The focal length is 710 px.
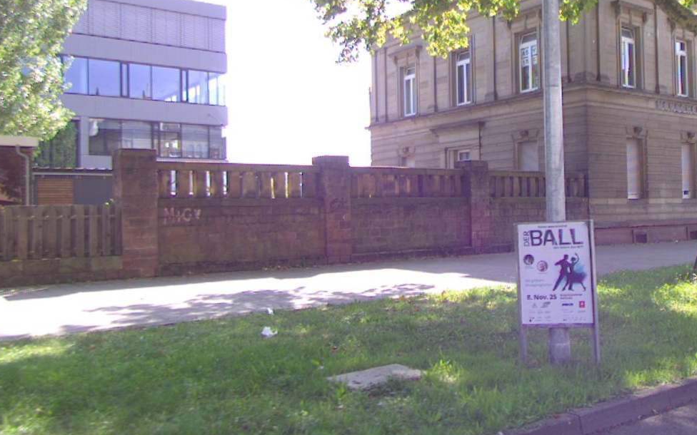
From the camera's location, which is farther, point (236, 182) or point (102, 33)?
point (102, 33)

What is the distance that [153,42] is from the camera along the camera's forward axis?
163 ft

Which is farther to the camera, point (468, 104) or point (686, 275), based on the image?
point (468, 104)

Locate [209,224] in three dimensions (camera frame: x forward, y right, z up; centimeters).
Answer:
(1582, -296, -15)

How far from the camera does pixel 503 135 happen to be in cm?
2595

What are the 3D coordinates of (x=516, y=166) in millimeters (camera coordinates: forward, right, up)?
(21065, 5122, 1484)

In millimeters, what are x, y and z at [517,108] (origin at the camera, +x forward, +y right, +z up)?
(25314, 6193, 3835)

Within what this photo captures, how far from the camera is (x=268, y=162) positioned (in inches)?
656

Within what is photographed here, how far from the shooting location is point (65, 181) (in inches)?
927

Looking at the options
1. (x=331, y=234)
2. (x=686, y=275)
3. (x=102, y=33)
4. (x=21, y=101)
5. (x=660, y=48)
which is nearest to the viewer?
(x=686, y=275)

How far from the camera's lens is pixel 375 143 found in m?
33.2

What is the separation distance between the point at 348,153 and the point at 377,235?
217cm

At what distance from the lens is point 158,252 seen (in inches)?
598

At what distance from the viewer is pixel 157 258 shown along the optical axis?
49.8ft

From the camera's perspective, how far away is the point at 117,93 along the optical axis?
159ft

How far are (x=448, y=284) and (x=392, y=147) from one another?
66.7 ft

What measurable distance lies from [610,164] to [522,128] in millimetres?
3416

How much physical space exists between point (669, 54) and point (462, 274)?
16.6m

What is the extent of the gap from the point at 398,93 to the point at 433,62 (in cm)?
278

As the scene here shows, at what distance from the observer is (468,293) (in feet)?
36.3

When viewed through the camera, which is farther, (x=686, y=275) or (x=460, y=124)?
(x=460, y=124)

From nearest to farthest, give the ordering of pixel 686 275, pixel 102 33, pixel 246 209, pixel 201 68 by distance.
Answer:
pixel 686 275 → pixel 246 209 → pixel 102 33 → pixel 201 68

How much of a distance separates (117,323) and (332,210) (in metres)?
8.73
